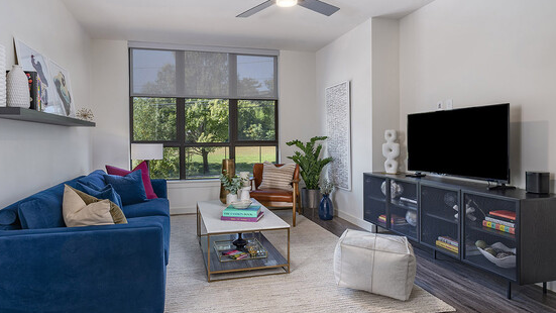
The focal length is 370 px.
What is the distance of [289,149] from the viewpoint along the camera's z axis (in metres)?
6.29

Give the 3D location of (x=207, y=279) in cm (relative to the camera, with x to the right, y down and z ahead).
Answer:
(-58, 101, 300)

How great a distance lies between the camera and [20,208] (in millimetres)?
2132

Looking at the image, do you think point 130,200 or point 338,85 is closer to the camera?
point 130,200

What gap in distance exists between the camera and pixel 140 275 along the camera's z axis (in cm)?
221

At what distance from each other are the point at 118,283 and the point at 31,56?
6.89ft

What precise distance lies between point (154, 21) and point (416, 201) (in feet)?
12.2

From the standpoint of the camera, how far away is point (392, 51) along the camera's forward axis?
471 cm

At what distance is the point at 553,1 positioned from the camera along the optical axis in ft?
9.34

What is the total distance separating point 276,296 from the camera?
2675 mm

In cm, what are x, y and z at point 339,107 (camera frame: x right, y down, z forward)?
(90, -71, 549)

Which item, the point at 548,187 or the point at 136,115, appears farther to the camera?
the point at 136,115

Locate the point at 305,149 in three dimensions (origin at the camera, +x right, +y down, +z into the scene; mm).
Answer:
(412, -97, 5673)

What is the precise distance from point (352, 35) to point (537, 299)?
3710mm

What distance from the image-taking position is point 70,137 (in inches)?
159

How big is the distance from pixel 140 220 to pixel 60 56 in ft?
6.93

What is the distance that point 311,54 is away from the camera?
21.0ft

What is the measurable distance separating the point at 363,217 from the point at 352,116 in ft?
4.64

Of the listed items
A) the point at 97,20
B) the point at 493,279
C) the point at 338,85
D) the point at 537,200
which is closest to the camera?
the point at 537,200

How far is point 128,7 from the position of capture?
4.12 meters

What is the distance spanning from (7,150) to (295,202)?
3.23 meters

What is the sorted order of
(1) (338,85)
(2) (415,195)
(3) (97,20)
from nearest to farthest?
(2) (415,195), (3) (97,20), (1) (338,85)

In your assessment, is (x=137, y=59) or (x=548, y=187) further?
(x=137, y=59)
